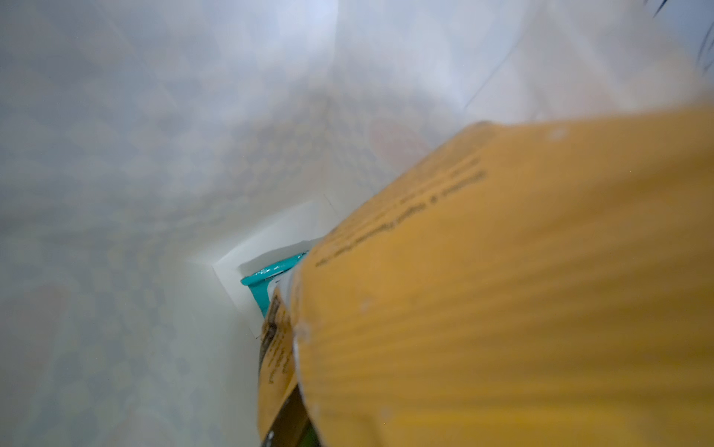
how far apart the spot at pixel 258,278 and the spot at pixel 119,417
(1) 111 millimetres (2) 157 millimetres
2
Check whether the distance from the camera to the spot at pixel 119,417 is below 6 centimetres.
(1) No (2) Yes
1
